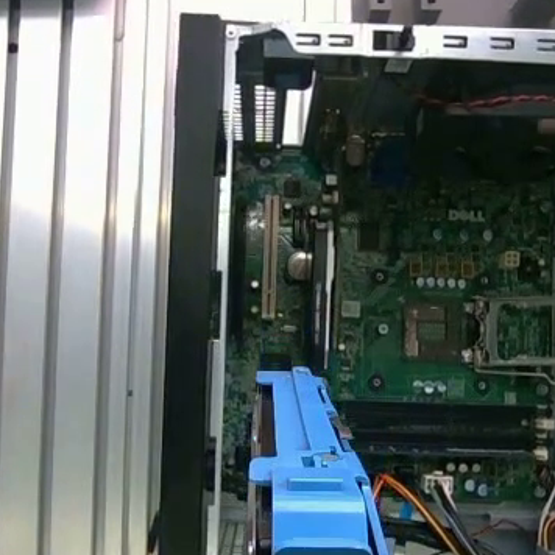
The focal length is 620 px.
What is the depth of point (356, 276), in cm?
43.8
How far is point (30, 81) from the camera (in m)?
0.462
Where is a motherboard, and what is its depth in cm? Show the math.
Pixel: (404, 289)
Endpoints: (389, 471), (403, 181)
Span in the image = √((403 − 389)² + (471 − 181)²) = 290 px
Physical span ≈ 20.4 cm
Depth = focal length × physical span ÷ span in the image = 620 × 20.4 ÷ 290 = 43.6 cm
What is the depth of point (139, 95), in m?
0.462
